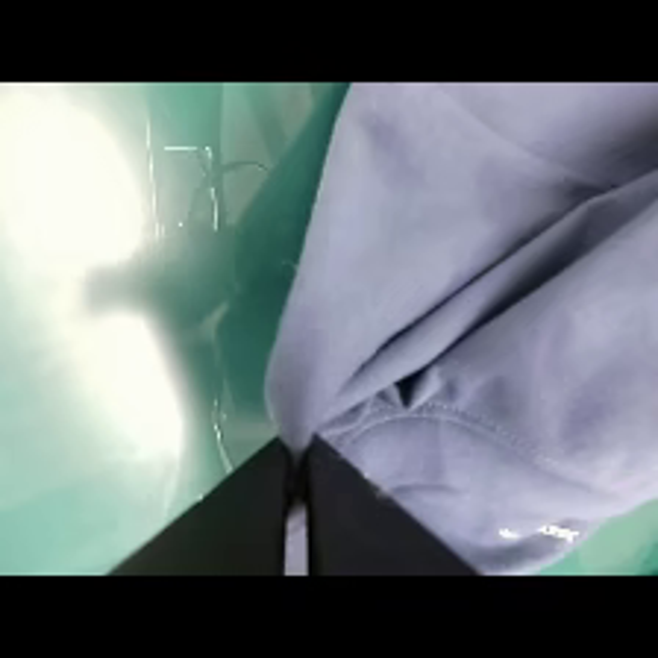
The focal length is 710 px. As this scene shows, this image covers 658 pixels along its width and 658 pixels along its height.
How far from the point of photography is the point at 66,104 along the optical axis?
191 mm

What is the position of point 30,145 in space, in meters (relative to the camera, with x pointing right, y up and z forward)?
(-0.075, 0.053, 0.193)

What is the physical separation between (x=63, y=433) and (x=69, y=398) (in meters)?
0.01

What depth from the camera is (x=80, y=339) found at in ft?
0.70

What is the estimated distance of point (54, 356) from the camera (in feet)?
0.70

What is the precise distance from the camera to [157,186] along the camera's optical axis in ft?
0.66

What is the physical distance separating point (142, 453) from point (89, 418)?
2.1cm

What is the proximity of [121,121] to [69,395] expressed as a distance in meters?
0.08

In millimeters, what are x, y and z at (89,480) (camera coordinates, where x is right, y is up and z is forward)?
(-71, -46, 230)

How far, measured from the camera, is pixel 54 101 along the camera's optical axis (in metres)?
0.19

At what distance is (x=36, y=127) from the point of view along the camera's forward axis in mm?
192

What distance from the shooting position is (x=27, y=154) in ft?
0.63

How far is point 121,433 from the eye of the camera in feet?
0.74

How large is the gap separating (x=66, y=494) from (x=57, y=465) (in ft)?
0.04

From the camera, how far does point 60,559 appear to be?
0.776 ft

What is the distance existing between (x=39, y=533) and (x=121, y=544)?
0.088 feet

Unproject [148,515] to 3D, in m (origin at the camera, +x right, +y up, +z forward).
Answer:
(-0.053, -0.059, 0.237)
